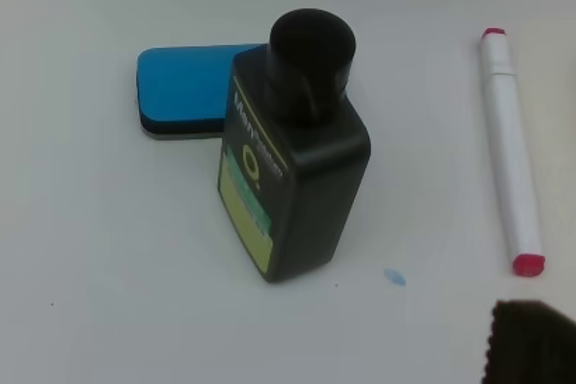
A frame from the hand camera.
[request] Is the target, the marker, left or right of where the fingers are?
A: right B: left
[reply] A
[request] Which way is the dark green pump bottle from the fingertips, left or right, and how far?
A: 4 centimeters left B: 4 centimeters right
[reply] B
[request] Compute the distance along the gripper's forward axis from the finger tips to the marker.
A: 3 centimeters B: 13 centimeters C: 6 centimeters D: 28 centimeters
[reply] D
[request] How far does the hand need to go straight ahead to be even with the dark green pump bottle?
A: 6 centimeters B: 11 centimeters C: 19 centimeters
[reply] C
